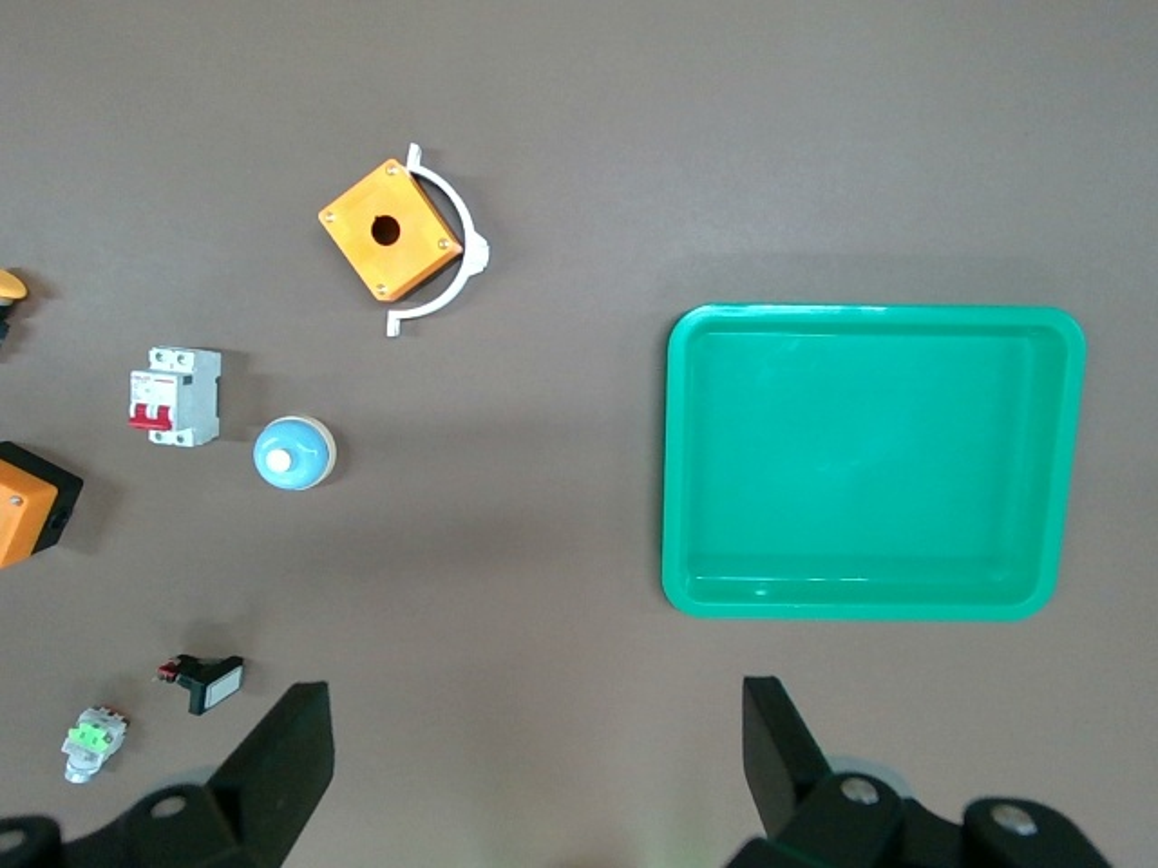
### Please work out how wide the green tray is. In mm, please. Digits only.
333

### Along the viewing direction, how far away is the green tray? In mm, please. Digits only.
558

